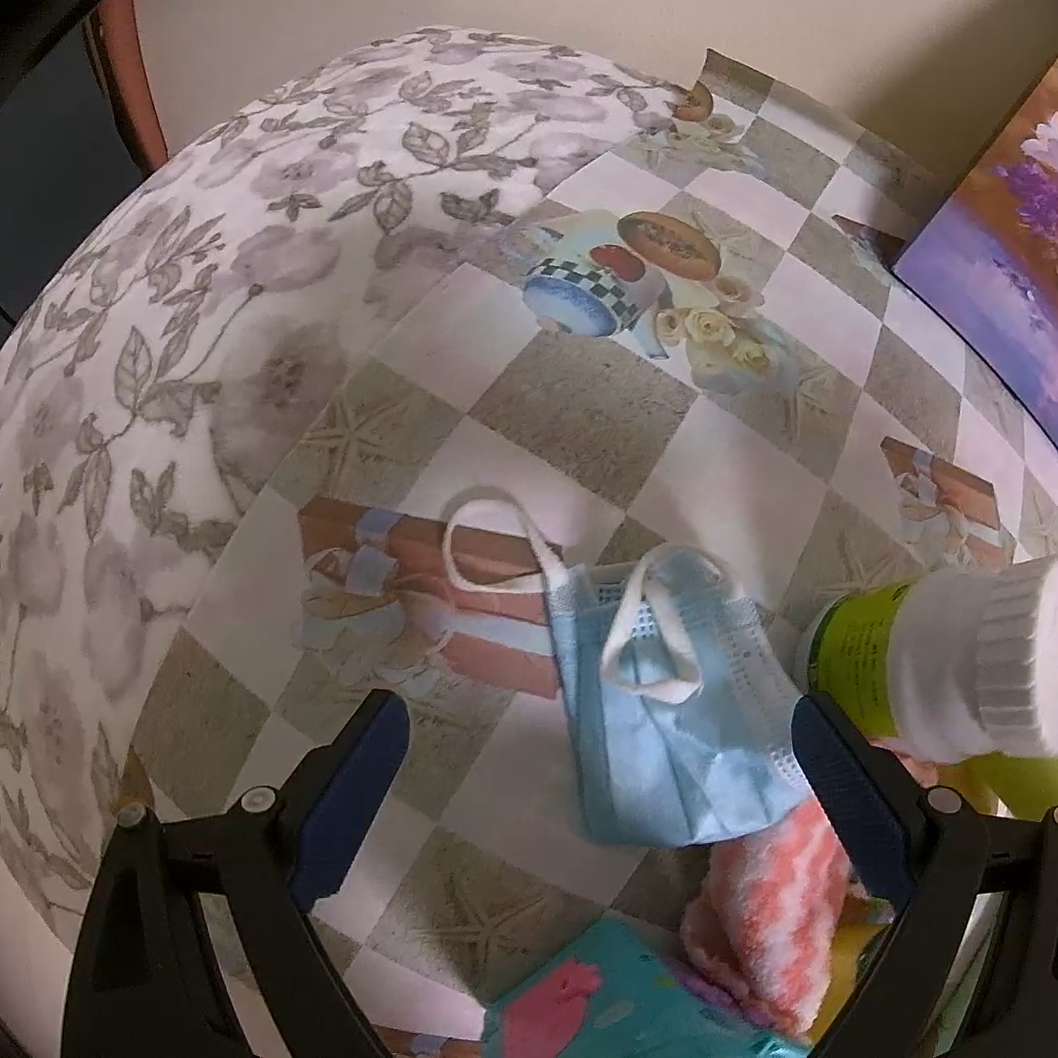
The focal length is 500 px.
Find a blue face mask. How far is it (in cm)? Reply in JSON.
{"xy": [678, 698], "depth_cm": 13.0}
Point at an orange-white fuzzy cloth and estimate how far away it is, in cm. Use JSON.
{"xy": [760, 923], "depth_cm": 11.4}
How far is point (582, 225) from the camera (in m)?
0.198
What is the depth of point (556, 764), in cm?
15.0
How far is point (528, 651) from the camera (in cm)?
15.6
